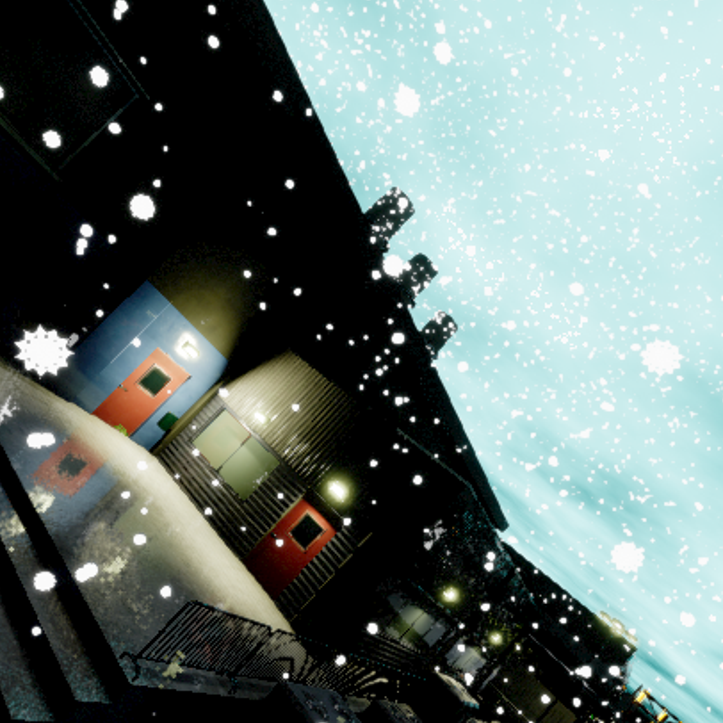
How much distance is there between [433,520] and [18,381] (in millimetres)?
9488

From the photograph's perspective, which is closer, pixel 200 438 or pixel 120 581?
pixel 120 581

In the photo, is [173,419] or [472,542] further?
[173,419]

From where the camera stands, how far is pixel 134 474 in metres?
13.2

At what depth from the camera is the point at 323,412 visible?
15344 mm

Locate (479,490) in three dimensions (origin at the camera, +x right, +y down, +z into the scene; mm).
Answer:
(6904, 7710, 32294)

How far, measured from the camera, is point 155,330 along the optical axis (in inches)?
599

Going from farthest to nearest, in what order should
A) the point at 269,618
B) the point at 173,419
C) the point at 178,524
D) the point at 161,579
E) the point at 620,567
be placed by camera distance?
the point at 173,419 > the point at 178,524 > the point at 269,618 > the point at 161,579 > the point at 620,567

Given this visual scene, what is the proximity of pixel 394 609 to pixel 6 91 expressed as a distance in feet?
45.6

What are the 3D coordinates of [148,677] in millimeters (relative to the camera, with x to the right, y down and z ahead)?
(-2403, 3591, 6013)

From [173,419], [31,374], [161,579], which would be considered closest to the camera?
[161,579]

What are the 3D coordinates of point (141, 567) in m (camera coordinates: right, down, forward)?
(-3.46, 3.29, 8.64)

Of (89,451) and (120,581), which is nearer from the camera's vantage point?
(120,581)

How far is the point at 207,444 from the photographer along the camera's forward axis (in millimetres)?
16398

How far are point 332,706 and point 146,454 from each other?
32.6ft

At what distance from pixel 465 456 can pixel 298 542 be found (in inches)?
665

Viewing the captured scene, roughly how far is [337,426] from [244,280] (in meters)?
4.92

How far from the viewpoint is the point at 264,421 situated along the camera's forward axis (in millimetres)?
15734

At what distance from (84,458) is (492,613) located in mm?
15270

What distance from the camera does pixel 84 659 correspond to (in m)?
5.90

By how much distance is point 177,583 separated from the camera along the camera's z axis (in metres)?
9.20

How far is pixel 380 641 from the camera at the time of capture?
14.1m

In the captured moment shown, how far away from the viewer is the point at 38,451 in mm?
9630
